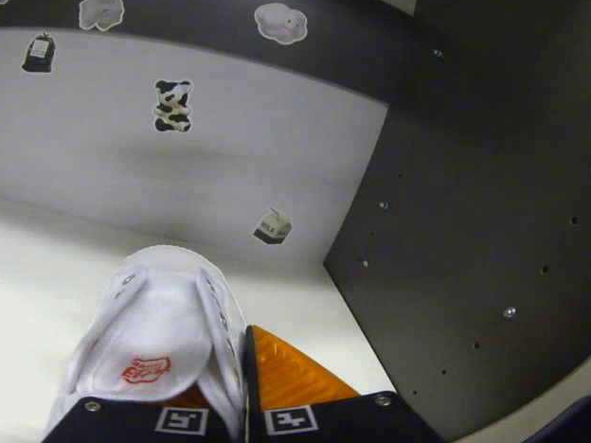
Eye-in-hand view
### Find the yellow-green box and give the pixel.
No yellow-green box in this image.

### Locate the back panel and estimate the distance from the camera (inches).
(118, 159), 9.0 inches

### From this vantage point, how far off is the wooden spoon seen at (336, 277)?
No wooden spoon in this image.

